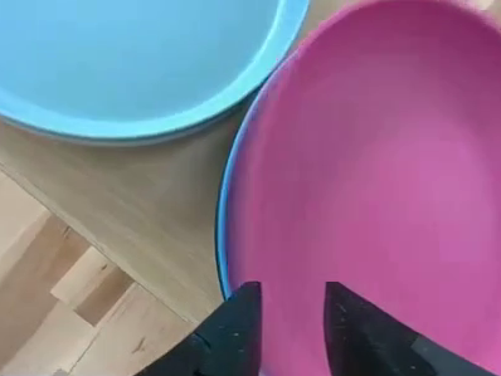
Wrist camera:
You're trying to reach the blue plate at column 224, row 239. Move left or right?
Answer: I'm going with left.
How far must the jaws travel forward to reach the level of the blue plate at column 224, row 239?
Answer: 4.2 cm ahead.
